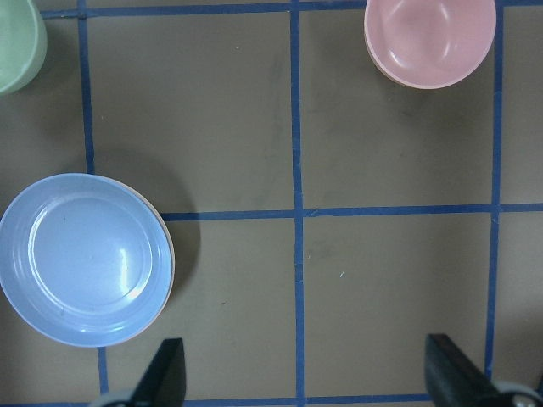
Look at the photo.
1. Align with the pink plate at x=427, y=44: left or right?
Right.
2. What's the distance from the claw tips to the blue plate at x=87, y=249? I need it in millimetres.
391 millimeters.
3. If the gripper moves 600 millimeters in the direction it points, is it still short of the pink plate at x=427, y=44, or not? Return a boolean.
False
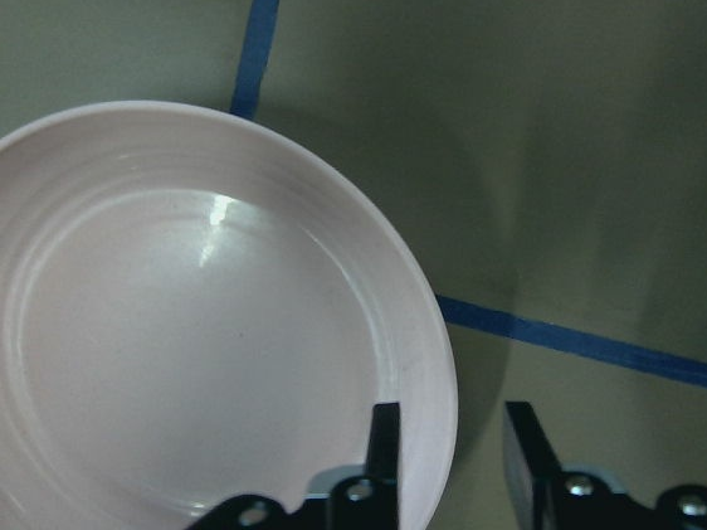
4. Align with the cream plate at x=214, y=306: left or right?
Left.
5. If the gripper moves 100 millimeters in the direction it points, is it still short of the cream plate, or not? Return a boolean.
False
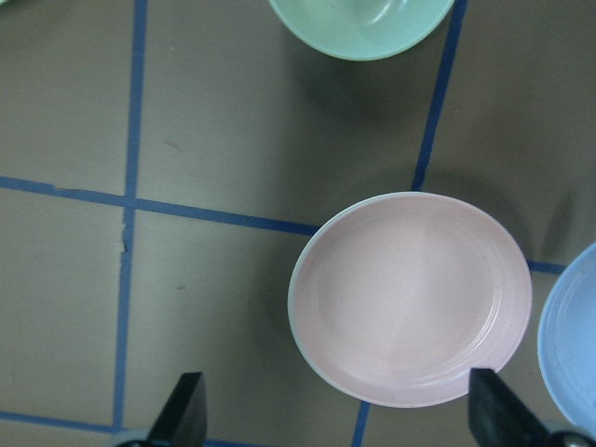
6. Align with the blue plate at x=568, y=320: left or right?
Right.
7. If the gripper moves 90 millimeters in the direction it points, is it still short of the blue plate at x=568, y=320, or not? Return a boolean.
True
